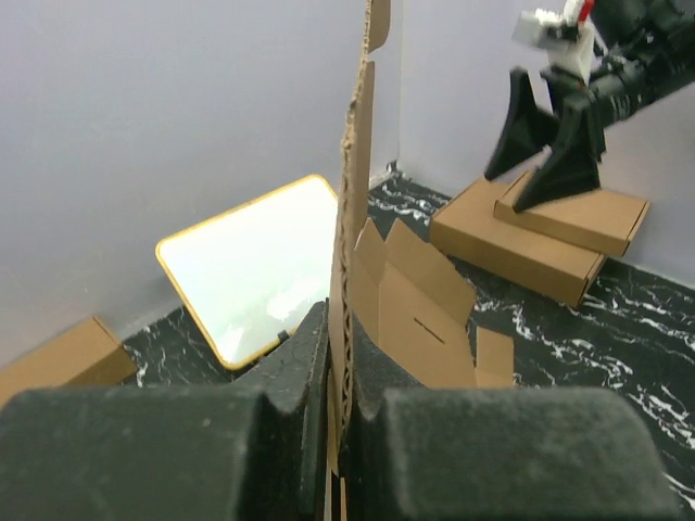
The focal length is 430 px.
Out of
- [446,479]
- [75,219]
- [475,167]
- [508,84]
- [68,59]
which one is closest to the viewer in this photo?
[446,479]

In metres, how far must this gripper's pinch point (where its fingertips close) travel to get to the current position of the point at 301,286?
0.489

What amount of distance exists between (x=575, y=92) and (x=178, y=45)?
19.49 inches

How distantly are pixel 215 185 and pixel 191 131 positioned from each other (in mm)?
95

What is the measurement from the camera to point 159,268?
681mm

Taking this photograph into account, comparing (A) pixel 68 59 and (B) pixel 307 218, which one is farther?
(B) pixel 307 218

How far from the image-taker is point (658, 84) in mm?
390

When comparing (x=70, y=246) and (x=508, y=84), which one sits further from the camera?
(x=508, y=84)

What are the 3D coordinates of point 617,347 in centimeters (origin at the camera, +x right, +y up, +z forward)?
(38.1, -11.6, 57.6)

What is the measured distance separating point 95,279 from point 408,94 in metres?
0.713

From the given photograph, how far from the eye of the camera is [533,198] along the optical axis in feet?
1.417

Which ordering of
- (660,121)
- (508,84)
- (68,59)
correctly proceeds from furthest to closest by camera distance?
(508,84), (660,121), (68,59)

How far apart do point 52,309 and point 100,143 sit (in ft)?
0.786

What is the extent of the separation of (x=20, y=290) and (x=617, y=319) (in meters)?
0.824

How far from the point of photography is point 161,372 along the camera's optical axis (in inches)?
23.55

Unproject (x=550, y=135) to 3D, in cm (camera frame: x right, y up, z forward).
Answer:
(23.6, 14.4, 47.3)

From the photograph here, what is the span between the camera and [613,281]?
673 mm

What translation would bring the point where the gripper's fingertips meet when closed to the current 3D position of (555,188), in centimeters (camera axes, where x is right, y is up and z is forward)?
(21.9, 9.5, 27.6)

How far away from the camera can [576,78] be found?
383 mm

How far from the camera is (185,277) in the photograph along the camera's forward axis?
1.929ft

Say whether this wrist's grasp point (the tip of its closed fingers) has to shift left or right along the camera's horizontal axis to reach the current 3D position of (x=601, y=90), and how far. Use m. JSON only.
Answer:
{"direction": "right", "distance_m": 0.239}

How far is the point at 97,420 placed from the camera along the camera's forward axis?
3.2cm

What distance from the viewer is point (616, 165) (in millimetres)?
686

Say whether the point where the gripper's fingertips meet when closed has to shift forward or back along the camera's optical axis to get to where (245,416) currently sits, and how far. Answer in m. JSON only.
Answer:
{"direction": "back", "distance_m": 0.115}

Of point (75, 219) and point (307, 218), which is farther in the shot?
point (307, 218)

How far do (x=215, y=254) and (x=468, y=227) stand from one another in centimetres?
40.8

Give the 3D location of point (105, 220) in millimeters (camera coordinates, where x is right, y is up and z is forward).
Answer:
(-328, 60, 593)
